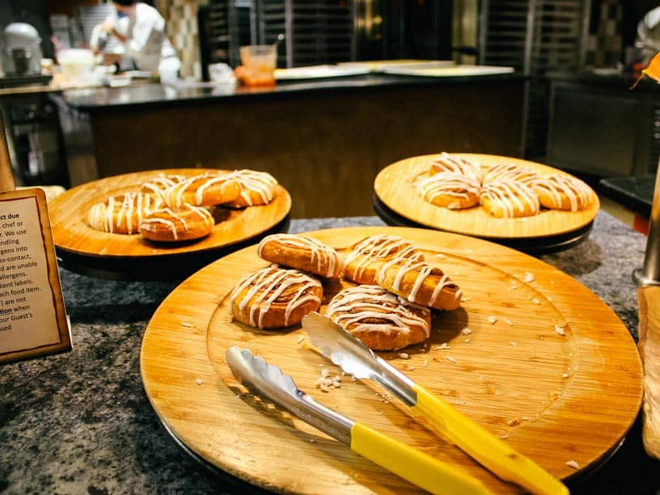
closer one (the round bamboo serving platter at (140, 247), the glazed pastry at (380, 317)): The glazed pastry
camera depth of the metal pole base at (651, 281): 912 millimetres
farther one between the surface at (282, 299) and the surface at (198, 398): The surface at (282, 299)
the surface at (291, 425) camera distance: 663 millimetres
the glazed pastry at (380, 317) ↔ the metal pole base at (651, 281) distance: 336 millimetres
spatial distance the surface at (198, 398) to the surface at (324, 369): 116 millimetres
measured distance the round bamboo serving platter at (140, 247) to the surface at (282, 299): 207 millimetres
